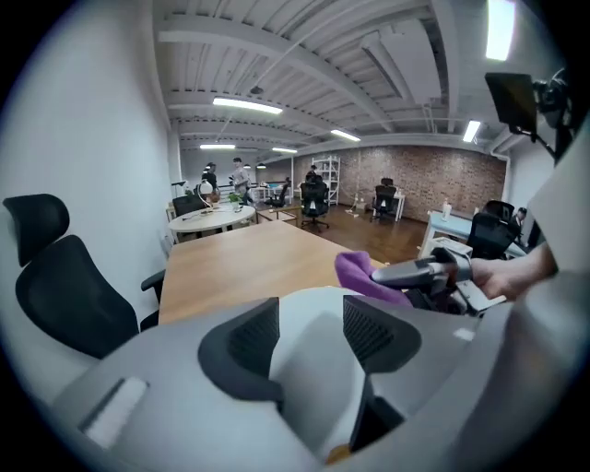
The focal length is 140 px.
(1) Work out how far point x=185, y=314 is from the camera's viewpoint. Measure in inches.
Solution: about 12.1 inches
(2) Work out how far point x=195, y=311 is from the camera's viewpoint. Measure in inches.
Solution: about 12.8 inches
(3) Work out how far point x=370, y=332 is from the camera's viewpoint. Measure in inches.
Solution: about 2.6 inches
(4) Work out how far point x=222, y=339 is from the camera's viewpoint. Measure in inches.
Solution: about 2.0 inches
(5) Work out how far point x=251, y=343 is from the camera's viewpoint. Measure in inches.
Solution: about 2.6 inches
